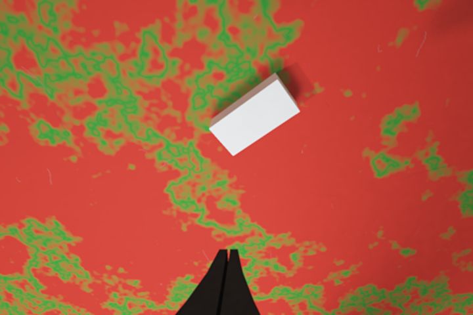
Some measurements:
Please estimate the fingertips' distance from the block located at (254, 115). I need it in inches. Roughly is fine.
4 inches
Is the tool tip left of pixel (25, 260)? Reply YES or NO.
NO
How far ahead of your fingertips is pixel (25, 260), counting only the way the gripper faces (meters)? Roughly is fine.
0.12 meters
